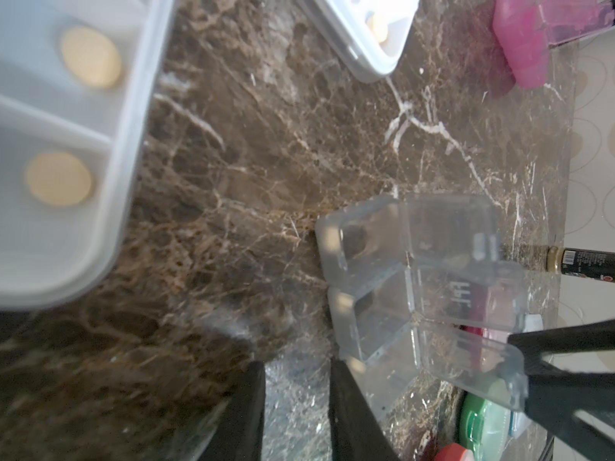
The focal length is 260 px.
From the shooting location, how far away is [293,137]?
103 mm

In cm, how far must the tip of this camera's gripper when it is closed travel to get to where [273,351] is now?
1.3

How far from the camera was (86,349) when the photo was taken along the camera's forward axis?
0.065 meters

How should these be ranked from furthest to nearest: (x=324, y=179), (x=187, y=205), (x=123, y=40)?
(x=324, y=179) → (x=187, y=205) → (x=123, y=40)

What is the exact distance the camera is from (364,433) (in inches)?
2.52

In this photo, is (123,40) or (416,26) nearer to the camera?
(123,40)

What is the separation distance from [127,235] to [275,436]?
9.2cm

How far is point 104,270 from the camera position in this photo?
0.186ft

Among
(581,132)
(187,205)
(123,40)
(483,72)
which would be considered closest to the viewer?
(123,40)

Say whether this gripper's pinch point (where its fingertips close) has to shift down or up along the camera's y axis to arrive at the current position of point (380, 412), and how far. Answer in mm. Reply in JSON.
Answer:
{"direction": "down", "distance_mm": 47}

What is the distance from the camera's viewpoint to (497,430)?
22.1 centimetres

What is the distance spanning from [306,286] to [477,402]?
0.201 m

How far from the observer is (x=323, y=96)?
0.112 metres

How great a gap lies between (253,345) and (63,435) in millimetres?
54

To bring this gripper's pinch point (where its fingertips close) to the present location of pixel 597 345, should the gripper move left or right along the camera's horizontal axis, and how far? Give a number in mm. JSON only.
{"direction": "right", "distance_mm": 140}

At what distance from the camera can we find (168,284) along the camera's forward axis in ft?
0.251

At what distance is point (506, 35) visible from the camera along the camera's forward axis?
23.0 cm

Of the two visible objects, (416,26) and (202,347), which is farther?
(416,26)

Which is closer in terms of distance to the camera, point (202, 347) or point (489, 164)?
point (202, 347)

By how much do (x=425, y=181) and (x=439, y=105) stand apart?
0.051m

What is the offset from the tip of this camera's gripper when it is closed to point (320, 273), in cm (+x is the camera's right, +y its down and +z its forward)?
(1.0, -3.2, 2.1)

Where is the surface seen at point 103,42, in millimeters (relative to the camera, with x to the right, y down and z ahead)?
(-48, -41, 58)

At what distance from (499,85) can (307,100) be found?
0.235 metres

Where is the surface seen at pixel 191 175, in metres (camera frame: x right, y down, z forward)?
(-0.036, -0.016, 0.079)

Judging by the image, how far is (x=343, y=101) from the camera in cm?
12.0

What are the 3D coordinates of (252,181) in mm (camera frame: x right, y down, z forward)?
(-20, -16, 93)

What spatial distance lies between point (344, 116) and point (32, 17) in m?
0.102
